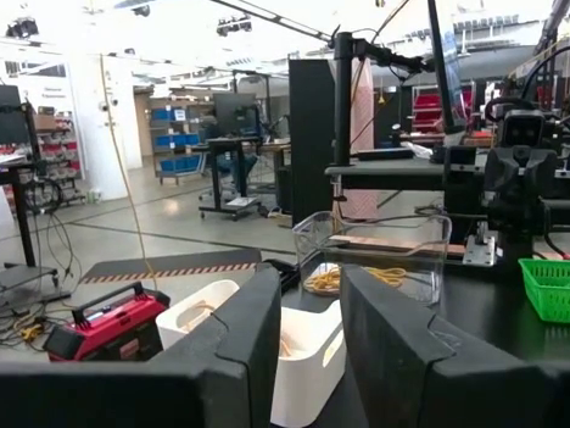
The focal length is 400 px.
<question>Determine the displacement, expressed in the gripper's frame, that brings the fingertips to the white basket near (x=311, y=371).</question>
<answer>right 2.2 centimetres, down 20.6 centimetres and forward 19.4 centimetres</answer>
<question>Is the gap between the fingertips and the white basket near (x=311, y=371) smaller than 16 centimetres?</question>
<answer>no</answer>
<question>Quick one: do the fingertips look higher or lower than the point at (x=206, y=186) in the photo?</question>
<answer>lower</answer>
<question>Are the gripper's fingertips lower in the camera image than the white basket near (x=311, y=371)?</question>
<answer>no</answer>
